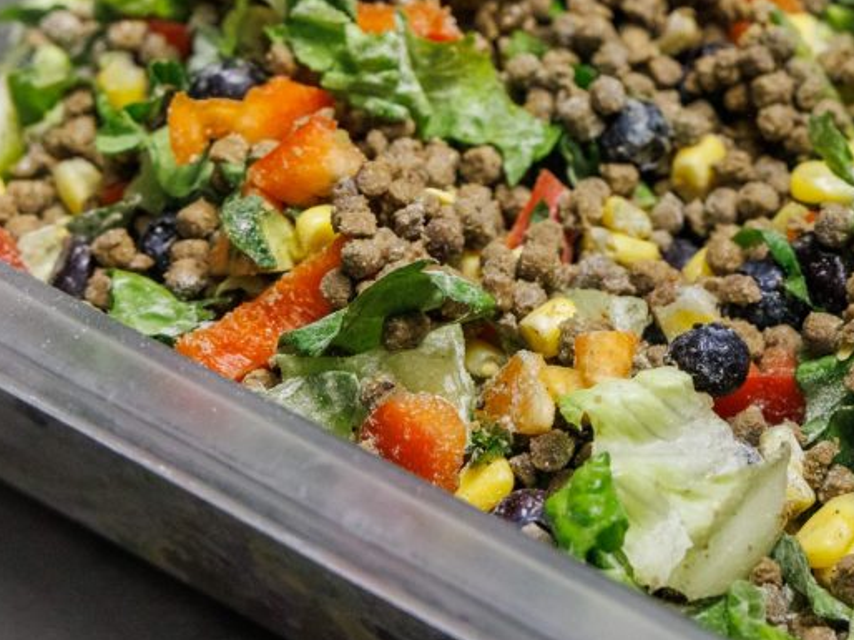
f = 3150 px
What is the longest dimension of the spinach leaf located at (384,306)?
About 3.8 centimetres.

How far off is the chopped romaine lettuce located at (682,482) from whoever took this picture?
It's roughly 54.9 centimetres from the lens.

